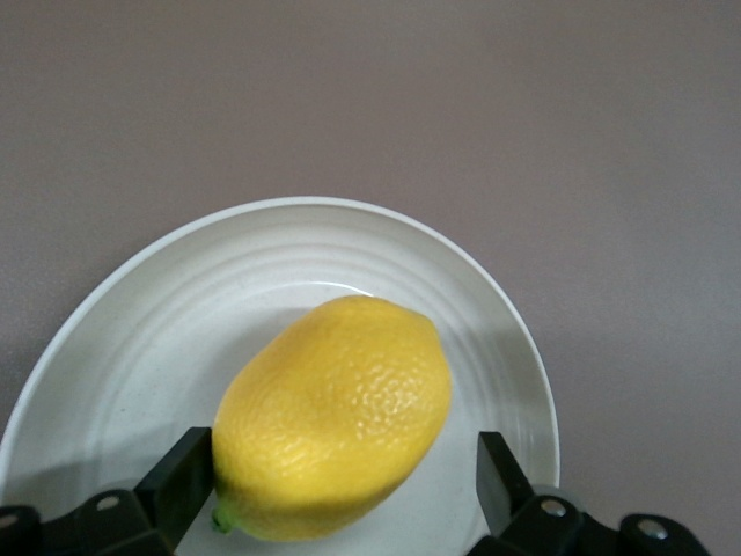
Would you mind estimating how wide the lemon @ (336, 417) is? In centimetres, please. 5.6 centimetres
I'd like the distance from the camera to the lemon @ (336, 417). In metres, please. 0.120 metres
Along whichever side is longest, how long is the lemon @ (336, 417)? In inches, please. 3.6 inches
